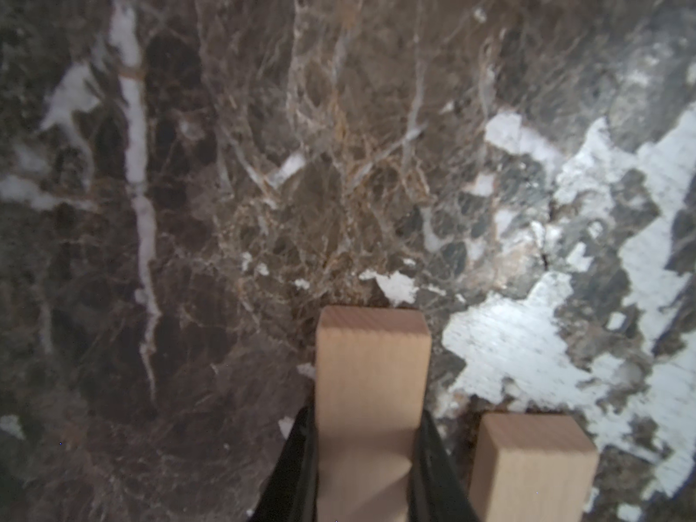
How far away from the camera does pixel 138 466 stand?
11.3 cm

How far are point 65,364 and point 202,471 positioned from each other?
5.8 cm

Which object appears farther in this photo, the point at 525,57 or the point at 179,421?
the point at 179,421

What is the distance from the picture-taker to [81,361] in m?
0.100

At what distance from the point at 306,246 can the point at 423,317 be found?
3.7 centimetres

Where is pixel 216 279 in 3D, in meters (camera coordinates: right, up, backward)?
(-0.038, -0.005, -0.087)

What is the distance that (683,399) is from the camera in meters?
0.086

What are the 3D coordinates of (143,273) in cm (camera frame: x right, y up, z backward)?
(-5.9, -0.4, -8.9)

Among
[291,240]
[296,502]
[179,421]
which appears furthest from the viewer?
[179,421]

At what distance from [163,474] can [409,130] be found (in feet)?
0.461

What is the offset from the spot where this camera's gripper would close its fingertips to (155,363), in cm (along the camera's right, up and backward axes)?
(-6.7, 2.0, -0.3)

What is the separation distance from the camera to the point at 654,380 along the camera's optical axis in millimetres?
85

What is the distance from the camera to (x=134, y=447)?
0.361ft

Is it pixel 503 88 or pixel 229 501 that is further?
pixel 229 501

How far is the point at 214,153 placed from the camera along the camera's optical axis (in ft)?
0.251

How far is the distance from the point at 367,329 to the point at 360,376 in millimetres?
12

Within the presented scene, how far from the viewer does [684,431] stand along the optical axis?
0.292 ft

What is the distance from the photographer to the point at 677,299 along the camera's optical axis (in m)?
0.077

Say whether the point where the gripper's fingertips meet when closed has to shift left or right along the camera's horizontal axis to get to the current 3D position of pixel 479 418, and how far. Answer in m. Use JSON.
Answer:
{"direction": "right", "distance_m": 0.038}

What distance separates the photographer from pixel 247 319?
0.090 m

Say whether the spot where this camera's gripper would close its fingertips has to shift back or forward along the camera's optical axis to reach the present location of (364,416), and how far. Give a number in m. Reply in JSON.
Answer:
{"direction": "back", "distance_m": 0.017}

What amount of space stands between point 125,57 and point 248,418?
102 mm

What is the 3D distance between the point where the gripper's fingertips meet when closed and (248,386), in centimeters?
4.0

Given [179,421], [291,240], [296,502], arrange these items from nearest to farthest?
1. [296,502]
2. [291,240]
3. [179,421]

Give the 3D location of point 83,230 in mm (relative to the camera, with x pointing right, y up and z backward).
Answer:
(-74, 8, -86)

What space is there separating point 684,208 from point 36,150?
0.168 m

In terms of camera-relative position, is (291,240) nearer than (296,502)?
No
